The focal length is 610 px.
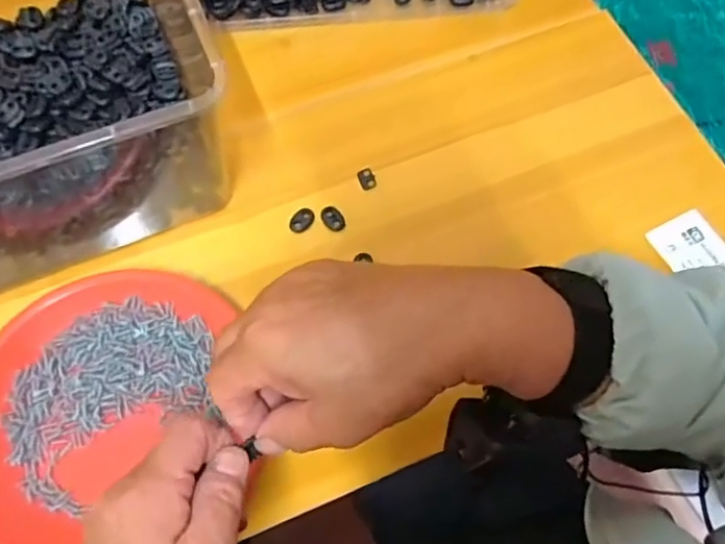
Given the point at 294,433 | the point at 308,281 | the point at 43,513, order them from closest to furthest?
1. the point at 294,433
2. the point at 308,281
3. the point at 43,513

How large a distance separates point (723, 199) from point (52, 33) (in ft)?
1.85

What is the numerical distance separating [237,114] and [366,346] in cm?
33.7

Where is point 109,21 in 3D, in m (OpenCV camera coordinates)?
(-0.217, -0.215, 0.522)

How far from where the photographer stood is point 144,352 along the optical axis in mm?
422

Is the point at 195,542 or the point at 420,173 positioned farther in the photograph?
the point at 420,173

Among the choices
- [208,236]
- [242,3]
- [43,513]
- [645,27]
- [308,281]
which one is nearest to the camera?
[308,281]

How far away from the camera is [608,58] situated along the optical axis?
0.52 meters

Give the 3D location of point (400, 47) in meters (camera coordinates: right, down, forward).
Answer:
(0.033, -0.200, 0.542)

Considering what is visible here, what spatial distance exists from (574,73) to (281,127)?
25.0 centimetres

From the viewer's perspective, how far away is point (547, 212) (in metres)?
0.47

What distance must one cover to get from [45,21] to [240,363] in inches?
17.36

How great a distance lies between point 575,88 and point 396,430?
0.32 m

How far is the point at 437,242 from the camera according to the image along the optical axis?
1.540ft

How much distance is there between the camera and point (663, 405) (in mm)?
257

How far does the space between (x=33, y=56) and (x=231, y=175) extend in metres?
0.20

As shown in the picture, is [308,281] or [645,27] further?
[645,27]

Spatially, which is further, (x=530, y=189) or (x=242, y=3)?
(x=242, y=3)

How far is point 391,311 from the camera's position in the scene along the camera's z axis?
0.25 meters

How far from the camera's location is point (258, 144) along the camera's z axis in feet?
1.65

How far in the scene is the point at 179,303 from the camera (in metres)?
0.43

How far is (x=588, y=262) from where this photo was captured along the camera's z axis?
0.933ft

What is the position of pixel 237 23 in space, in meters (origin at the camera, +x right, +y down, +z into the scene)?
(-0.112, -0.222, 0.545)
